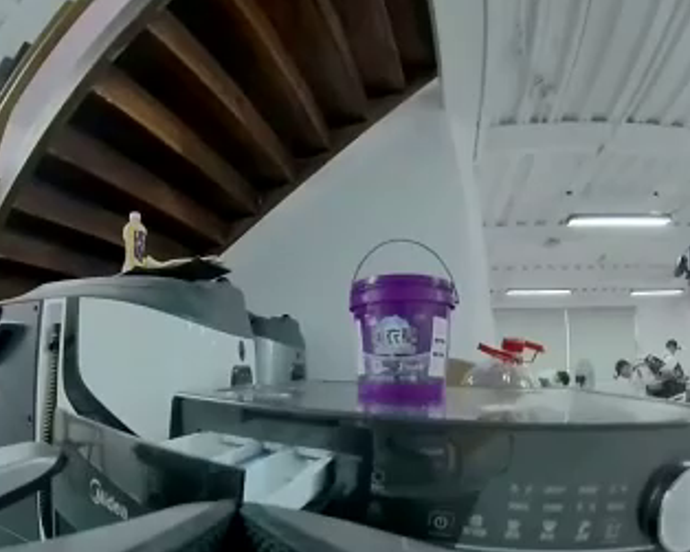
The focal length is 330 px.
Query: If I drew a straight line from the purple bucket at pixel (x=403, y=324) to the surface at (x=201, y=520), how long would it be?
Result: 1.4 feet
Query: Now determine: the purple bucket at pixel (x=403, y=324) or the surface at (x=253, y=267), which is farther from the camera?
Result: The surface at (x=253, y=267)
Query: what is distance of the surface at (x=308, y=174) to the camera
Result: 6.4 feet
